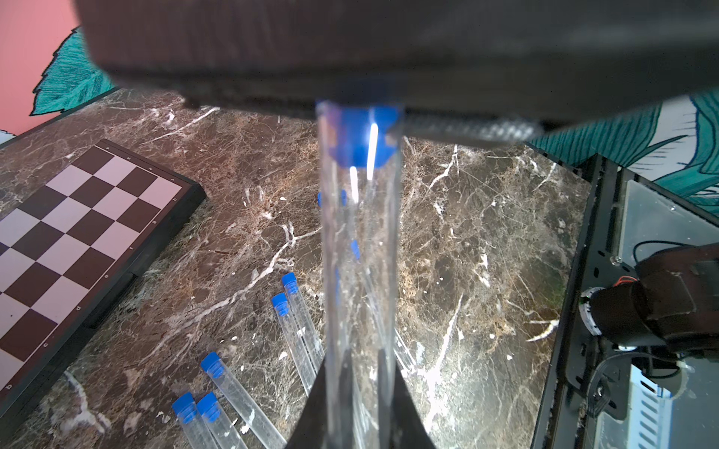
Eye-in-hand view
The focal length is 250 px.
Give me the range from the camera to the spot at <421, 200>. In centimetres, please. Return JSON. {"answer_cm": 37.9}
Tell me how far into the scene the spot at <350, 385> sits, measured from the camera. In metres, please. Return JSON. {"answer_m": 0.063}
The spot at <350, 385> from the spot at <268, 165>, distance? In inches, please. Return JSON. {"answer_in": 13.9}
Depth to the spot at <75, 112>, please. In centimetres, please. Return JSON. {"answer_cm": 37.1}
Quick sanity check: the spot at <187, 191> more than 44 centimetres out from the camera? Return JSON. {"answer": false}
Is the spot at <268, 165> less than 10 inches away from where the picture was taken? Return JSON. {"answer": false}
